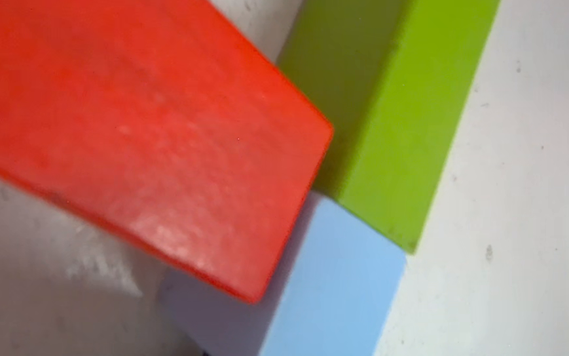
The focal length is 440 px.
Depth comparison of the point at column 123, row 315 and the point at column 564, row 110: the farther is the point at column 564, row 110.
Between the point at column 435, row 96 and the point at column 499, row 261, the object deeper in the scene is the point at column 499, row 261.
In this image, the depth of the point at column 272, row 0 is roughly 9.0 cm.
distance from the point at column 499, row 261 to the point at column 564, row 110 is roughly 7.9 cm
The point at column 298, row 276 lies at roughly 7.2 cm from the camera.
